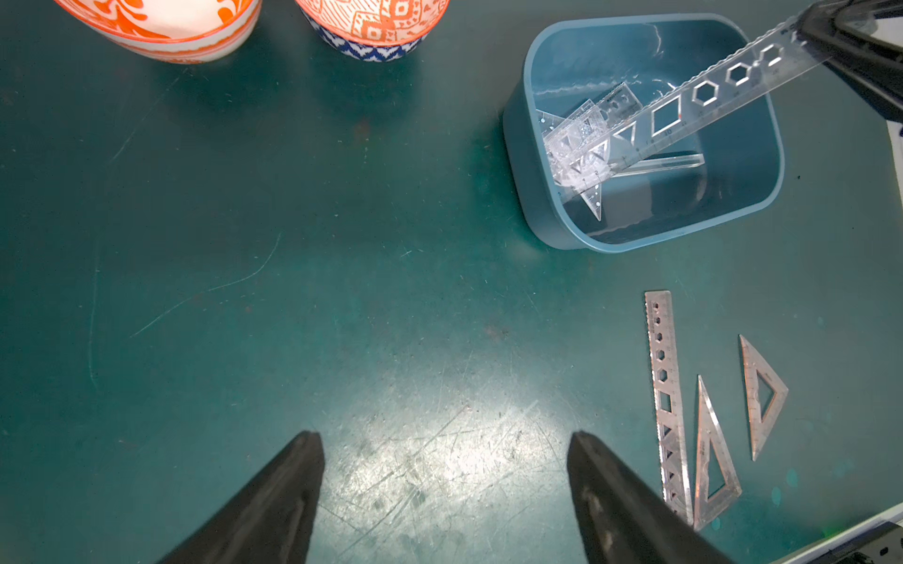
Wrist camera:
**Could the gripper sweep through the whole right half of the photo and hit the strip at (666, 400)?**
Yes

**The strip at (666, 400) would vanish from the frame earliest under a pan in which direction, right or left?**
Left

